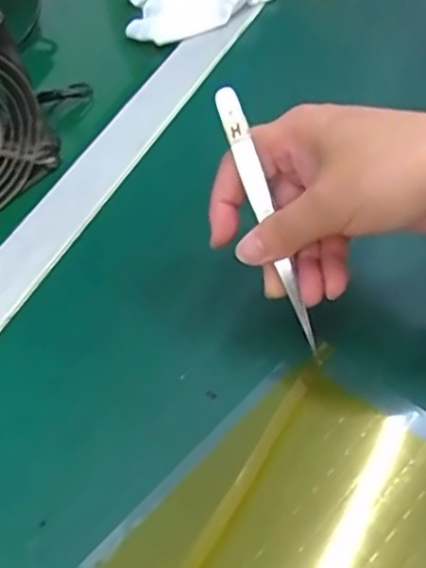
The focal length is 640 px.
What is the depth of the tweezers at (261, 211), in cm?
30.6
